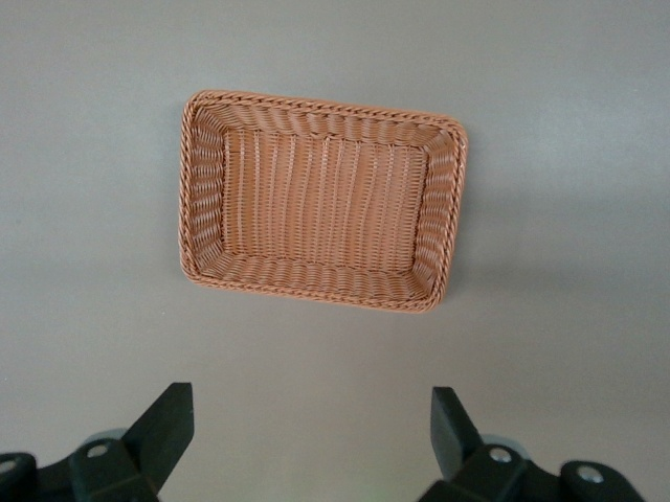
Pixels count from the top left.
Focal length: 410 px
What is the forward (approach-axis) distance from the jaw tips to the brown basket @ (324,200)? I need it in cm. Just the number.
40.2

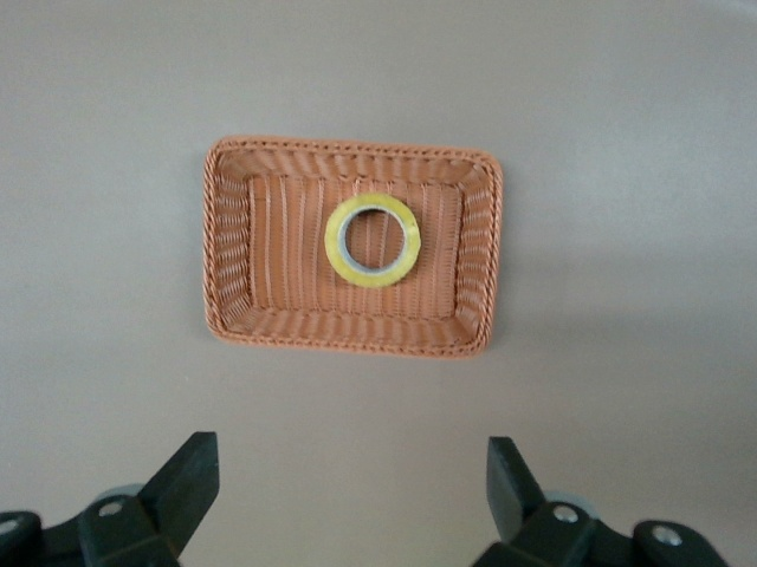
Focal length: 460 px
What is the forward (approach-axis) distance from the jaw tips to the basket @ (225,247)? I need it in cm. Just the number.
40.1

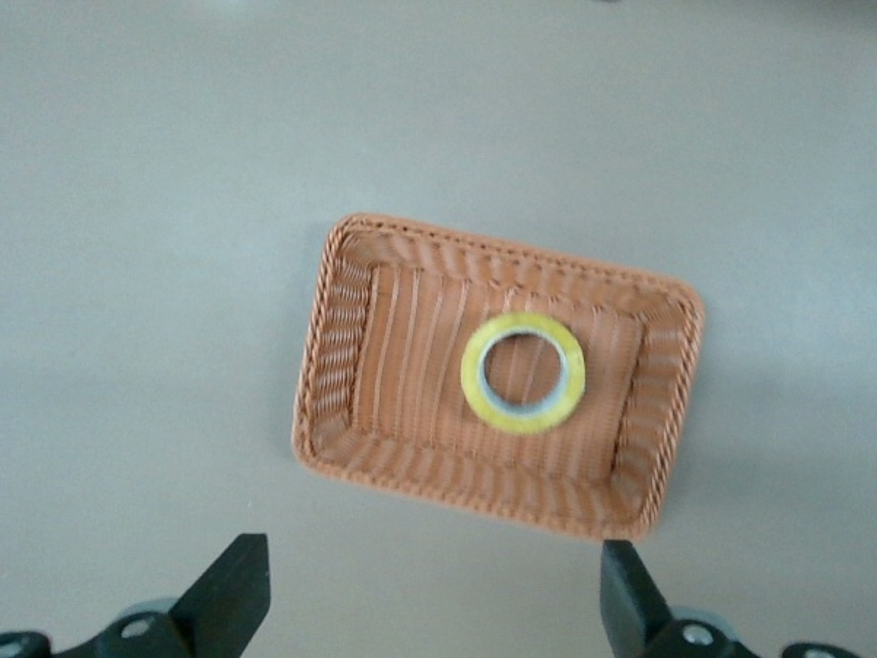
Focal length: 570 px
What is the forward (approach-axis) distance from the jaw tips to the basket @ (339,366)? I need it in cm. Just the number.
38.9

